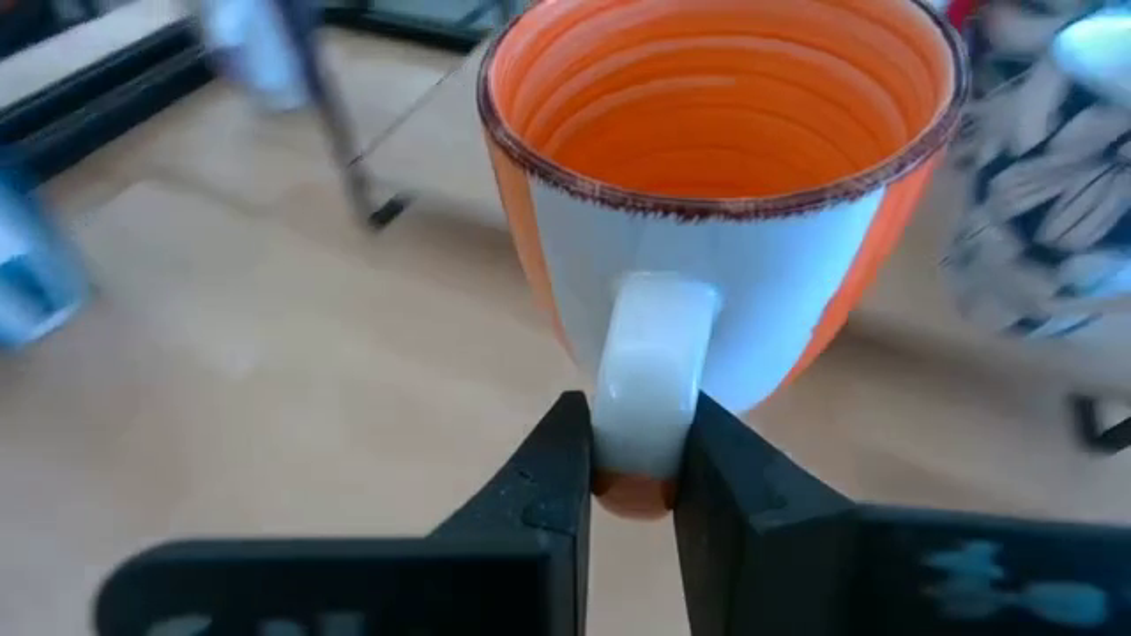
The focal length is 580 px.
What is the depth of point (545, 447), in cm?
7.9
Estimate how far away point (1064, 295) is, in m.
0.219
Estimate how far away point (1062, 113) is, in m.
0.192
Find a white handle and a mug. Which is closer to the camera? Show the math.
White handle: at (665, 310), depth ~ 9.3 cm
Mug: at (1038, 255), depth ~ 21.6 cm
Comparison: 9.3 < 21.6
Closer: white handle
